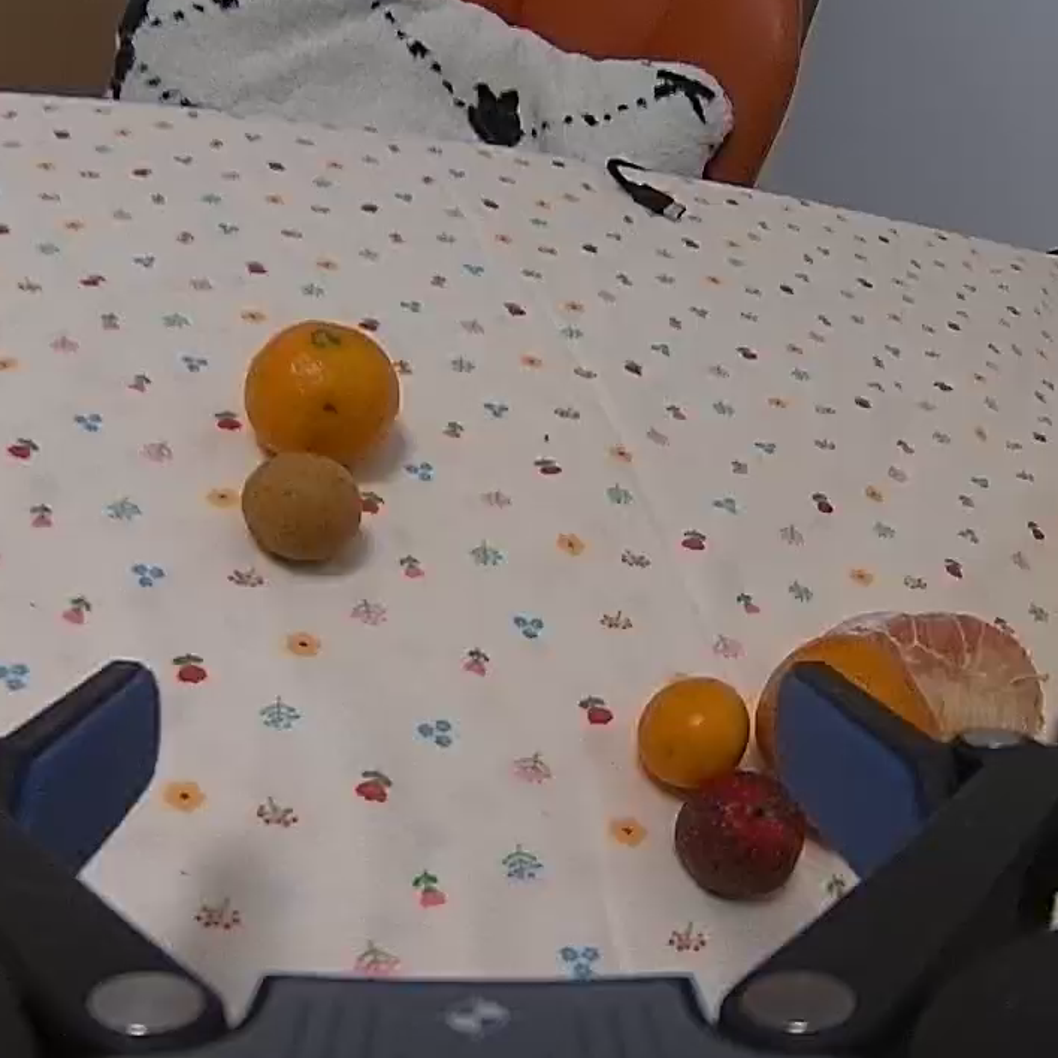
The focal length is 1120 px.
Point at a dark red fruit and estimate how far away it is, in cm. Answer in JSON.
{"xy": [740, 837], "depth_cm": 18.9}
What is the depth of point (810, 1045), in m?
0.057
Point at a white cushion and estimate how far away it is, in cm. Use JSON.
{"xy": [396, 60], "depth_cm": 75.9}
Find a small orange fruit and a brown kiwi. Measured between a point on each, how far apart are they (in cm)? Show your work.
Small orange fruit: pixel (691, 732), depth ~ 20.7 cm
Brown kiwi: pixel (302, 508), depth ~ 23.6 cm
Difference in the image plane ~ 8.9 cm
Depth difference = 23.6 - 20.7 = 2.9 cm
Distance = sqrt(difference in the image plane**2 + depth difference**2) = sqrt(8.9**2 + 2.9**2) = 9.4 cm
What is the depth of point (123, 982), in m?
0.061
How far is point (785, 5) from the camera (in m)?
0.786
